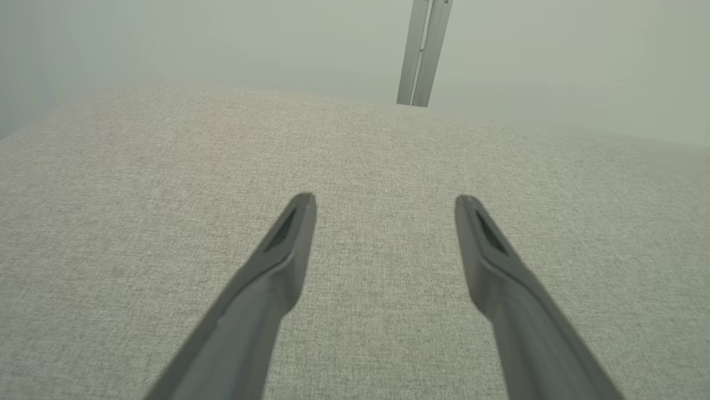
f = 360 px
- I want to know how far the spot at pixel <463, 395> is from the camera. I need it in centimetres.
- 18.3 cm from the camera.
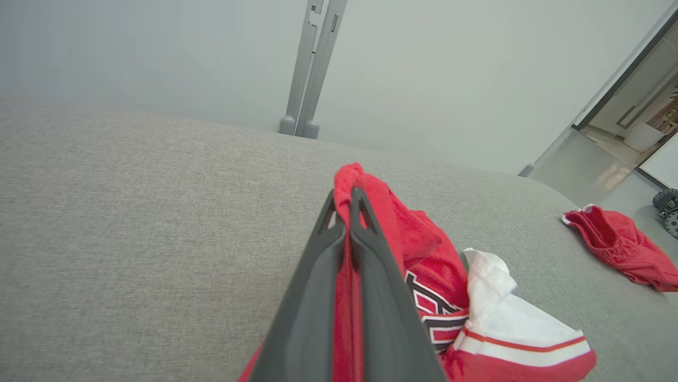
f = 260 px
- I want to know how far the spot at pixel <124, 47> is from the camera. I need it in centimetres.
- 51.1 cm from the camera.
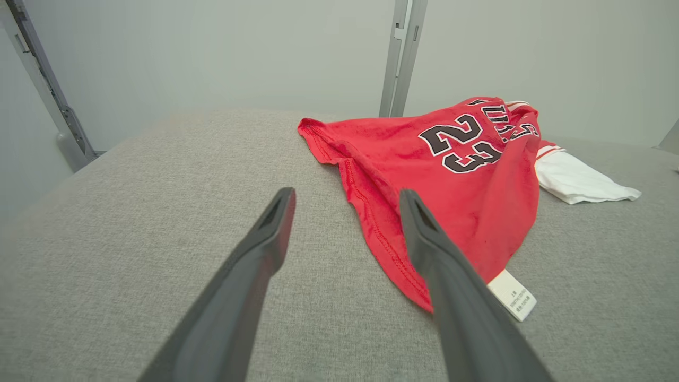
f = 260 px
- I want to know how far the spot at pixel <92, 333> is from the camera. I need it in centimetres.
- 16.2 cm from the camera.
